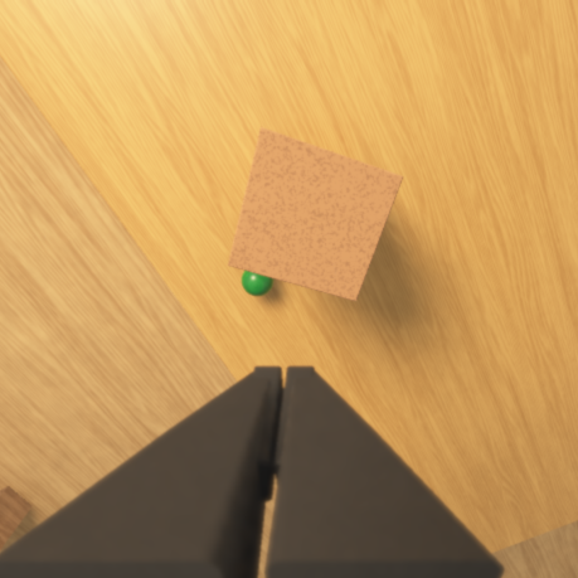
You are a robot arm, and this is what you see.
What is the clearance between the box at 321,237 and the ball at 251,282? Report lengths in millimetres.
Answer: 62
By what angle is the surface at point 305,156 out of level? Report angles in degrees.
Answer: 0
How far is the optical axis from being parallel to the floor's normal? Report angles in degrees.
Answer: 20
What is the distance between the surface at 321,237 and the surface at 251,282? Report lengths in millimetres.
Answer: 233
